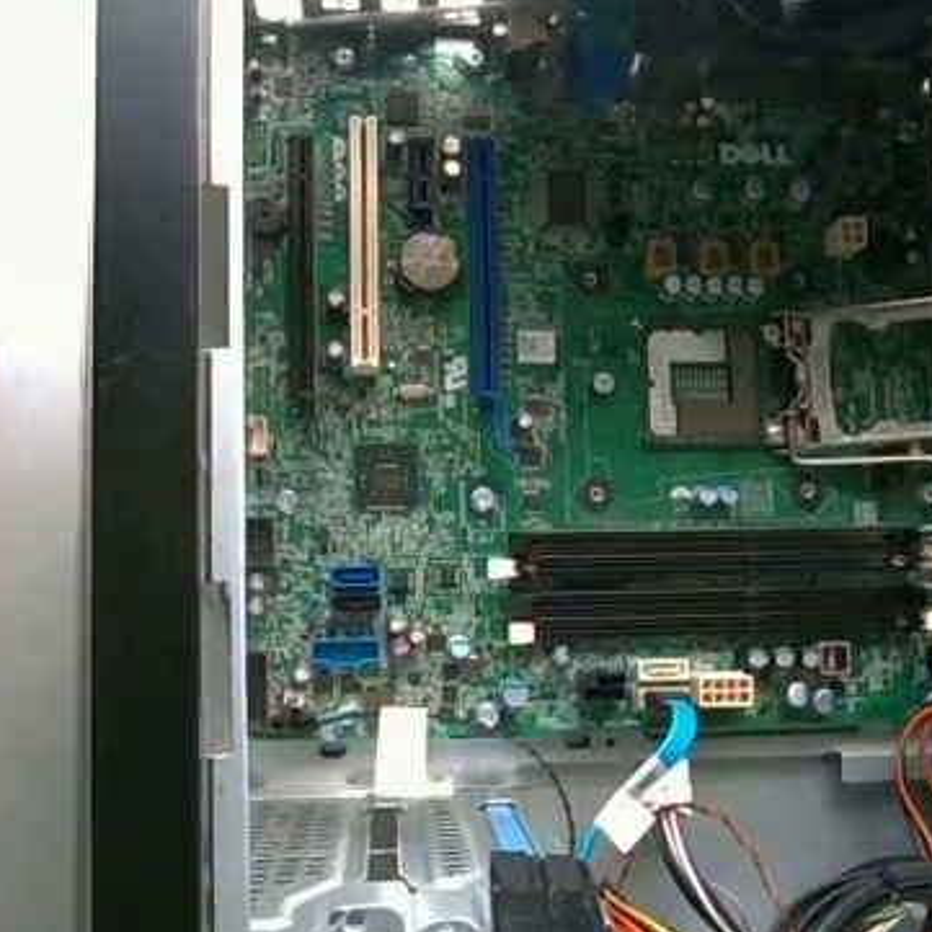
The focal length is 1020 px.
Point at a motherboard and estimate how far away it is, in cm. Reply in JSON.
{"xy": [582, 362], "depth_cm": 35.2}
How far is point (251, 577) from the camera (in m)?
0.328
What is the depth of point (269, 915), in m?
0.214
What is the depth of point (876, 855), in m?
0.360
